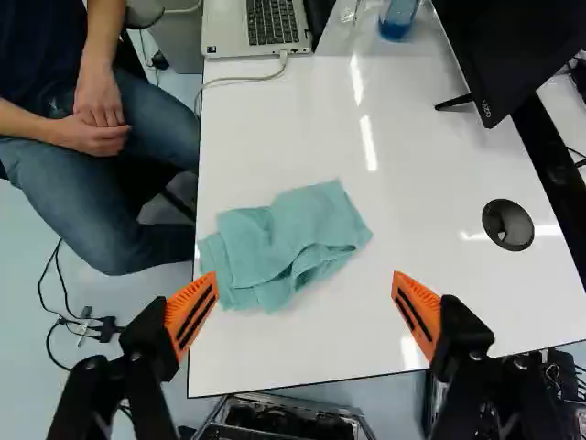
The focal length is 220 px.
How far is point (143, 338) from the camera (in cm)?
10.3
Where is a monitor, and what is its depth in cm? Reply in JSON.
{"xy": [517, 46], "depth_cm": 29.3}
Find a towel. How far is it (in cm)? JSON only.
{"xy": [291, 240], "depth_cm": 29.5}
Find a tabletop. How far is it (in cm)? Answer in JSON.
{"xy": [412, 211], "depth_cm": 35.6}
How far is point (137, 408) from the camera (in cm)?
8.3
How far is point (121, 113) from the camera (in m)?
0.530
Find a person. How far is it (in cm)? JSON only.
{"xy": [55, 137], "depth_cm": 49.5}
